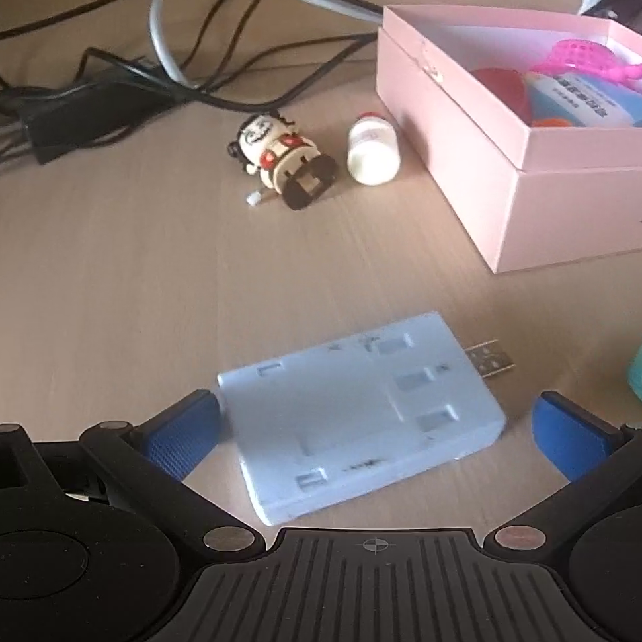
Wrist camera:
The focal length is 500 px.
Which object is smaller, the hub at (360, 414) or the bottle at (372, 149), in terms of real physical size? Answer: The bottle
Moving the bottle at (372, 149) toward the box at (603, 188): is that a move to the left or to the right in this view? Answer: Right
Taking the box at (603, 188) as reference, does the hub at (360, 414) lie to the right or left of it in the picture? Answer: Left
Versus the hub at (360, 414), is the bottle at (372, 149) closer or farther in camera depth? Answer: Farther
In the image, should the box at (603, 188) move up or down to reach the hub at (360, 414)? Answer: Down
